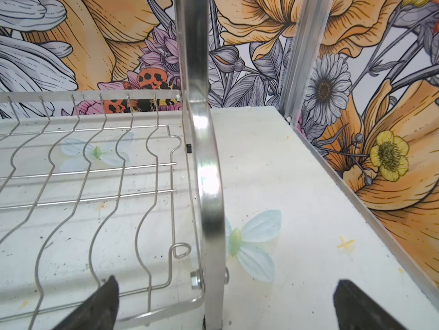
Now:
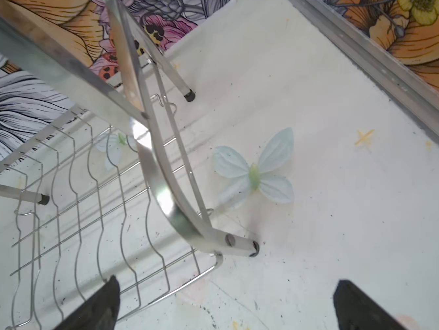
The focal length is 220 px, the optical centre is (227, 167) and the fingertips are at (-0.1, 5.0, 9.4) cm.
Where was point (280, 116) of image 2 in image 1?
[272, 199]
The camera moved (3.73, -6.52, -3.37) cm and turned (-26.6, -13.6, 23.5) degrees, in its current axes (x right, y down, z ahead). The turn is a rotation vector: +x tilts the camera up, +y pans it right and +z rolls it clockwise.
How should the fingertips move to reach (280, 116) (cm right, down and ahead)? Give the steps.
Match in image 1: (272, 199)
Lens distortion: small, but non-square pixels can throw off triangulation
Depth by eye ~ 27.7 cm
Right of the camera ~ 6.7 cm
Down from the camera ~ -6.0 cm
From the fingertips = (right, down, depth) - fingertips = (6.7, -6.0, 27.7) - (-0.1, 5.0, 9.4) = (6.8, -11.0, 18.3) cm
Between the fingers? no
